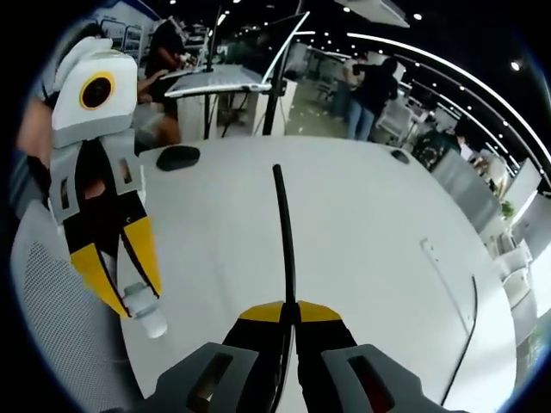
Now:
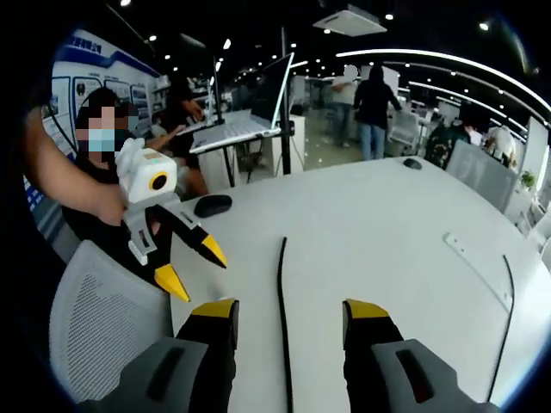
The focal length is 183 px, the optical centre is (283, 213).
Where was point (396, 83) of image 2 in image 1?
[400, 77]
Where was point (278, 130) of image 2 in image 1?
[268, 86]
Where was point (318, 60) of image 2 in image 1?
[326, 34]
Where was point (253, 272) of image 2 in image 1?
[211, 244]
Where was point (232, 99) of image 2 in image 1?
[226, 52]
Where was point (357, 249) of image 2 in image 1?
[332, 234]
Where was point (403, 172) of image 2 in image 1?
[390, 163]
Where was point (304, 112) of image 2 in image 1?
[297, 79]
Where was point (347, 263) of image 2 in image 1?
[318, 249]
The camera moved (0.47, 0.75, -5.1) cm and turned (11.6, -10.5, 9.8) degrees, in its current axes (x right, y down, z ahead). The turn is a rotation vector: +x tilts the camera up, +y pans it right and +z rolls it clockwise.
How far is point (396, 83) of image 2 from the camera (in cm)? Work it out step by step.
Match in image 1: (400, 77)
Lens distortion: too large to triangulate
Estimated depth: about 282.7 cm
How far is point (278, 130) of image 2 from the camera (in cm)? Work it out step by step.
Match in image 1: (268, 86)
Lens distortion: too large to triangulate
Estimated depth: about 48.9 cm
